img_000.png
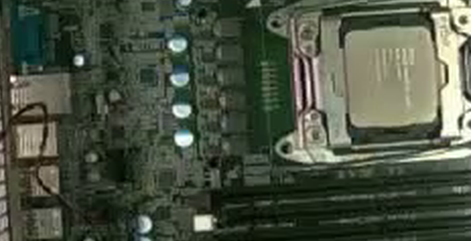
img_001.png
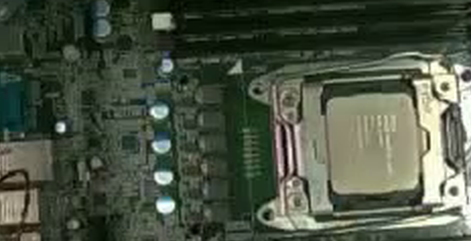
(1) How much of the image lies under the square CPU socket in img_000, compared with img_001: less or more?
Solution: more
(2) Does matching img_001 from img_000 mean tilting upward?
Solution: yes
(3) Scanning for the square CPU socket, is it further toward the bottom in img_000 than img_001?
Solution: no
